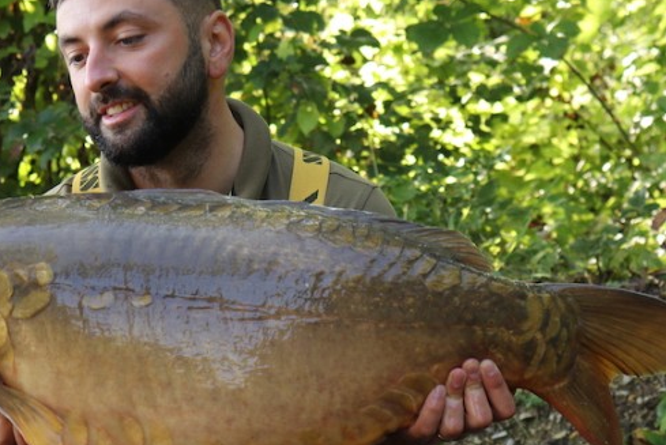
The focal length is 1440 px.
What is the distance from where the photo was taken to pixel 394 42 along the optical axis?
5634 mm

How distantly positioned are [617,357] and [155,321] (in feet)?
2.05

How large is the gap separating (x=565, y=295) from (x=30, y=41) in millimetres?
2948

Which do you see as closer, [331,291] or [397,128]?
[331,291]

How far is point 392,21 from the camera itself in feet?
20.4

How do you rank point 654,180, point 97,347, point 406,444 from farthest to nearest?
point 654,180, point 406,444, point 97,347

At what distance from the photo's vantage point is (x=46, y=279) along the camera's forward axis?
1.80m

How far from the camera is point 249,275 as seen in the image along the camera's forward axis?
6.06 ft

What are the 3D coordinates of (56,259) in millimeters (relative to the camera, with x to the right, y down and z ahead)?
(-352, 47, 1816)

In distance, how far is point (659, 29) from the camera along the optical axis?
17.7 feet

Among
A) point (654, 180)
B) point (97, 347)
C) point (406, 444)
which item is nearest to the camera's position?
point (97, 347)

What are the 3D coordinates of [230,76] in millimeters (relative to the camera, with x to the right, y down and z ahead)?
(-302, -431, 4239)

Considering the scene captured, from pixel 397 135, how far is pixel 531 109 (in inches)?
60.9

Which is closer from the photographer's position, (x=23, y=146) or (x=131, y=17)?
(x=131, y=17)

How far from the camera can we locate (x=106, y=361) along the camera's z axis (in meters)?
1.79

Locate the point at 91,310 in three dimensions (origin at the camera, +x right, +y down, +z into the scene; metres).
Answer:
(-0.30, 0.11, 1.80)

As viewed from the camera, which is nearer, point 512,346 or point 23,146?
point 512,346

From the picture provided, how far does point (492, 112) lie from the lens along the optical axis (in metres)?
4.73

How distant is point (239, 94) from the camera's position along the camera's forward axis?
429 cm

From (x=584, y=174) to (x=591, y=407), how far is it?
3.49 metres

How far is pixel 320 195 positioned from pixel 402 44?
10.2 feet

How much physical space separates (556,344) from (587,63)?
14.8 feet

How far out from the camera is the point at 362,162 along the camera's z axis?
14.4 feet
